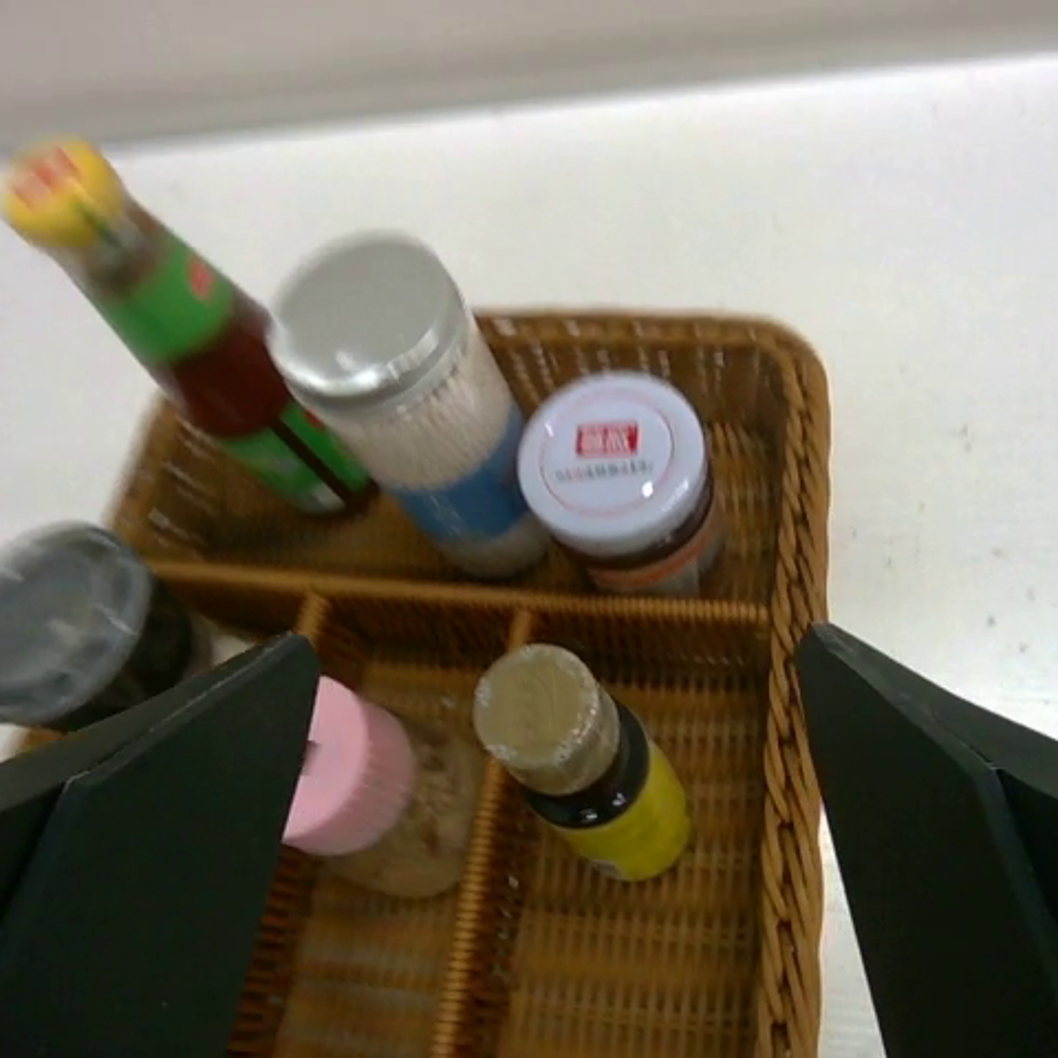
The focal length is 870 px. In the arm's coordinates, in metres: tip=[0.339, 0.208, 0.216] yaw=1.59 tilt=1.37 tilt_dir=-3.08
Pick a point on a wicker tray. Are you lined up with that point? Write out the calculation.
Wicker tray: pixel (547, 959)
Going straight down, the gripper lands at: (634, 770)
Gap right in the picture ≈ -0.049 m
Gap up in the picture ≈ -0.040 m
Picture right, in the arm's axes = (cos(yaw), sin(yaw)) = (cos(1.59), sin(1.59)) = (-0.019, 1.000)
Picture up, in the arm's axes = (-sin(yaw), cos(yaw)) = (-1.000, -0.019)
Move = gap right × picture right + gap up × picture up = -0.049 × (-0.019, 1.000) + (-0.040) × (-1.000, -0.019) = (0.041, -0.048) m
Goal = tip + move = (0.339, 0.208) + (0.041, -0.048) = (0.380, 0.160) m
Distance to move = √(0.041² + (-0.048)²) = 0.063 m
Lined up (within 0.02 m)? 0.063 ≥ 0.02, so no
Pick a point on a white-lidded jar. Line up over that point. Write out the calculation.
White-lidded jar: pixel (611, 463)
Going straight down, the gripper lands at: (634, 770)
Gap right in the picture ≈ -0.005 m
Gap up in the picture ≈ 0.099 m
Picture right, in the arm's axes = (cos(yaw), sin(yaw)) = (cos(1.59), sin(1.59)) = (-0.019, 1.000)
Picture up, in the arm's axes = (-sin(yaw), cos(yaw)) = (-1.000, -0.019)
Move = gap right × picture right + gap up × picture up = -0.005 × (-0.019, 1.000) + 0.099 × (-1.000, -0.019) = (-0.099, -0.007) m
Goal = tip + move = (0.339, 0.208) + (-0.099, -0.007) = (0.240, 0.201) m
Distance to move = √((-0.099)² + (-0.007)²) = 0.099 m
Already lined up (within 0.02 m)? 0.099 ≥ 0.02, so no
